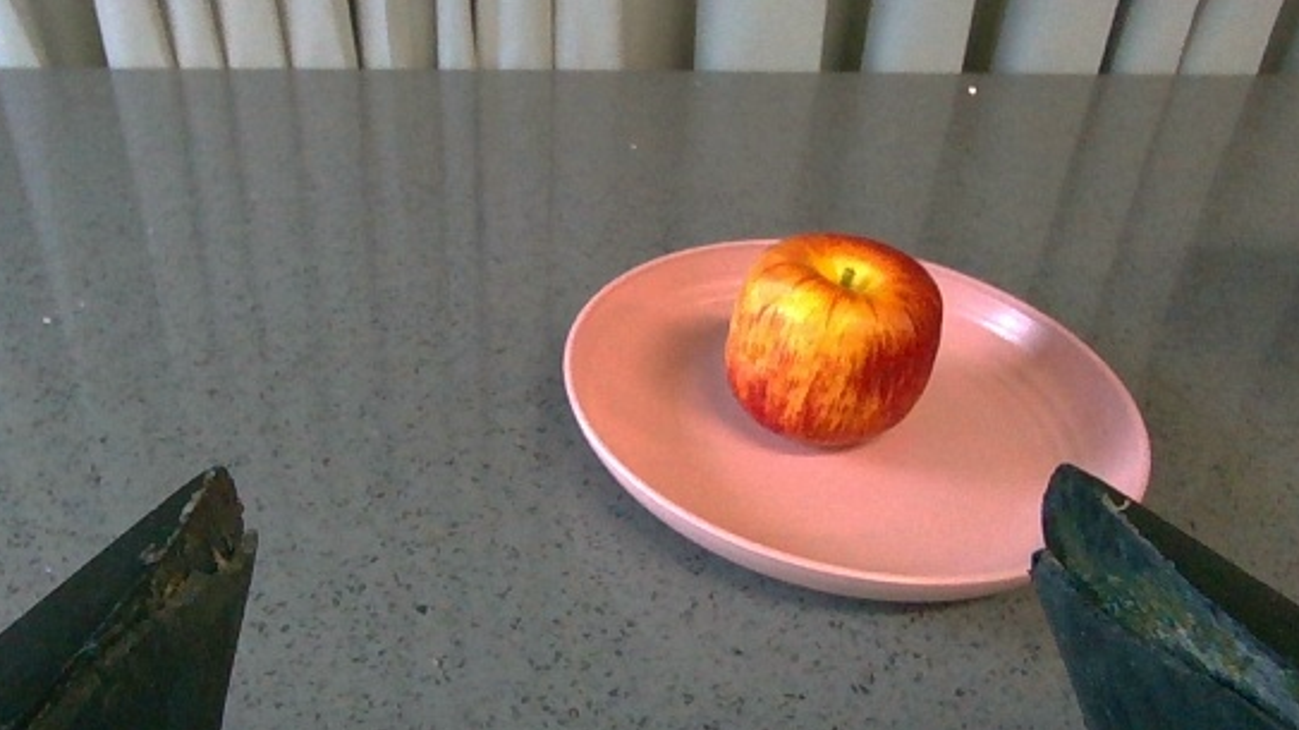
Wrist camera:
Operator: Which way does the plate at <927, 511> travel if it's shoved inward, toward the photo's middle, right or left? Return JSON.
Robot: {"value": "left"}
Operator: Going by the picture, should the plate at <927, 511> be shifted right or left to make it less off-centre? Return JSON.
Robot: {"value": "left"}
